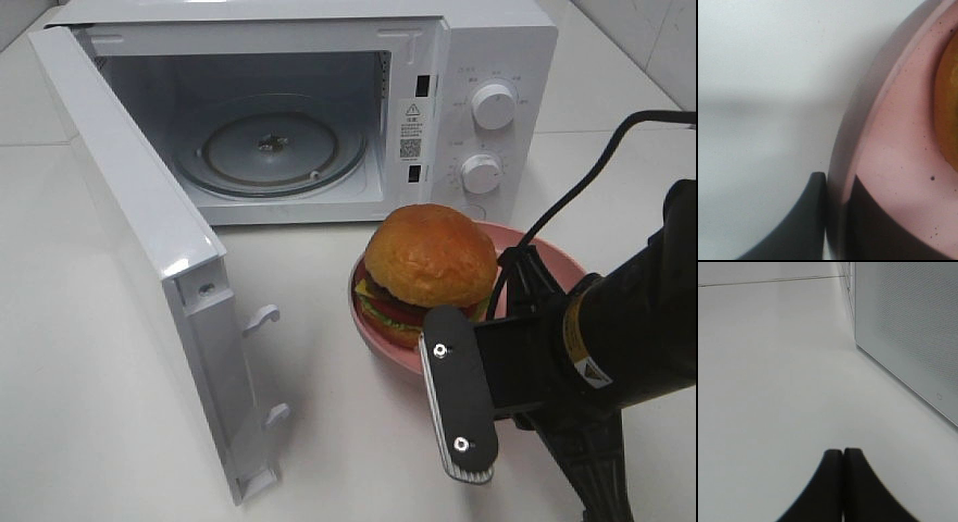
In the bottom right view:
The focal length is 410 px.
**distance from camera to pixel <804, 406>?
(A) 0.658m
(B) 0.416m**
(B) 0.416m

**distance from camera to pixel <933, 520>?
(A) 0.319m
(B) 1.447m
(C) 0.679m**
(A) 0.319m

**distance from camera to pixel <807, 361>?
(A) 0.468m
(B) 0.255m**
(A) 0.468m

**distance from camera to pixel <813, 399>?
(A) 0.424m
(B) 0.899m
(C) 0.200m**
(A) 0.424m

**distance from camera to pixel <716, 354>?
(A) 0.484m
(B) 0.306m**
(A) 0.484m

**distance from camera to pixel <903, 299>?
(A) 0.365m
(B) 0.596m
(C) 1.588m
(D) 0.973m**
(A) 0.365m

